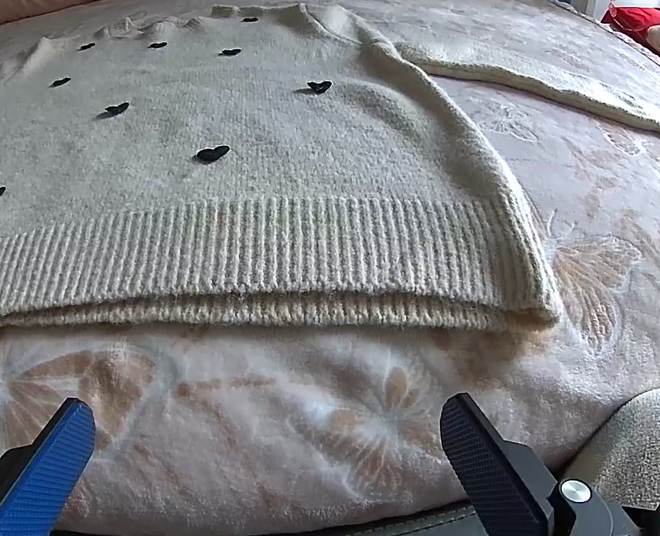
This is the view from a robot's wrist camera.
Question: What's the distance to pixel (53,114) from the camera position?
[A] 30.1 cm
[B] 3.1 cm
[C] 6.6 cm
[D] 14.1 cm
Answer: A

Question: Give me the depth of pixel (306,97).
[A] 31.4 cm
[B] 53.4 cm
Answer: A

Question: Camera distance of pixel (305,461)?
[A] 7.2 cm
[B] 1.6 cm
[C] 3.4 cm
[D] 15.4 cm
Answer: D

Question: Distance of pixel (300,90) relative to pixel (68,512)?
[A] 128.9 cm
[B] 64.1 cm
[C] 31.8 cm
Answer: C

